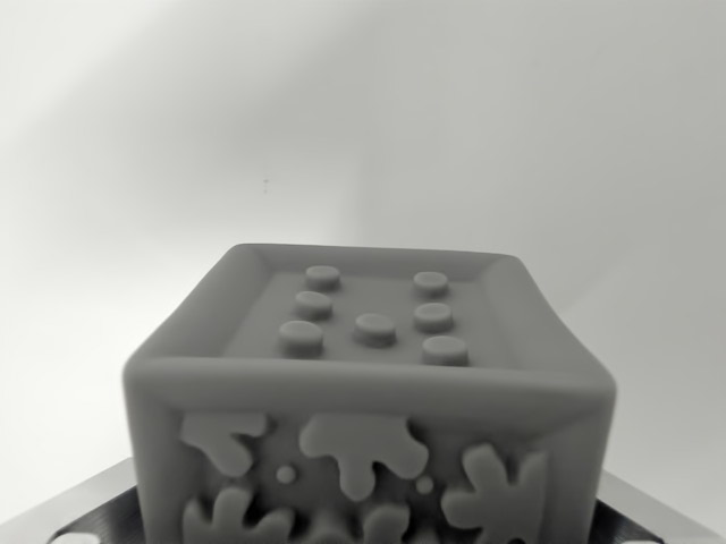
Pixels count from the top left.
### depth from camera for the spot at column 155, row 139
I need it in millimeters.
approximately 146 millimeters

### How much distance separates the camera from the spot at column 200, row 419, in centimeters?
approximately 6.9 centimeters

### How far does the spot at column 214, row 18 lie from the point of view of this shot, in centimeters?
approximately 13.8 centimeters

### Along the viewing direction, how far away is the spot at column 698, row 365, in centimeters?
approximately 16.4 centimeters

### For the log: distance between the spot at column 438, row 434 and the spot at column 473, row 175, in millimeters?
approximately 93 millimeters

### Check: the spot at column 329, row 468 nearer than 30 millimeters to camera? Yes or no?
no

